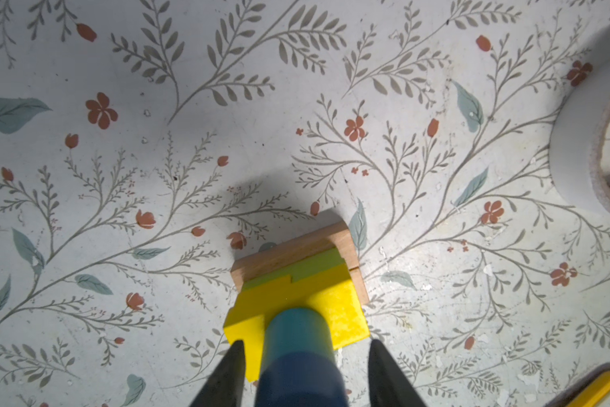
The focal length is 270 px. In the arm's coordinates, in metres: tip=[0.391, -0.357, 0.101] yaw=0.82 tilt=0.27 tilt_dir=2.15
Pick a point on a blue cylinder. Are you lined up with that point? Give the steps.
Blue cylinder: pixel (301, 403)
Going straight down, the gripper lands at: (303, 358)
Gap right in the image ≈ -0.001 m
Gap up in the image ≈ 0.001 m
Image right, in the arm's axes = (cos(yaw), sin(yaw)) = (cos(0.82), sin(0.82)) = (0.682, 0.731)
Image up, in the arm's axes = (-sin(yaw), cos(yaw)) = (-0.731, 0.682)
Move = gap right × image right + gap up × image up = -0.001 × (0.682, 0.731) + 0.001 × (-0.731, 0.682) = (-0.001, 0.000) m
New position = tip + move = (0.391, -0.357) + (-0.001, 0.000) = (0.390, -0.357) m
Length of the move = √((-0.001)² + 0.000²) = 0.001 m
Lined up (within 0.02 m)? 0.001 < 0.02, so yes
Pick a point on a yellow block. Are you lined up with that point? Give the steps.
Yellow block: pixel (323, 292)
Going straight down, the gripper lands at: (303, 358)
Gap right in the image ≈ 0.011 m
Gap up in the image ≈ 0.009 m
Image right, in the arm's axes = (cos(yaw), sin(yaw)) = (cos(0.82), sin(0.82)) = (0.682, 0.731)
Image up, in the arm's axes = (-sin(yaw), cos(yaw)) = (-0.731, 0.682)
Move = gap right × image right + gap up × image up = 0.011 × (0.682, 0.731) + 0.009 × (-0.731, 0.682) = (0.001, 0.014) m
New position = tip + move = (0.391, -0.357) + (0.001, 0.014) = (0.392, -0.343) m
Length of the move = √(0.001² + 0.014²) = 0.014 m
Lined up (within 0.02 m)? 0.014 < 0.02, so yes
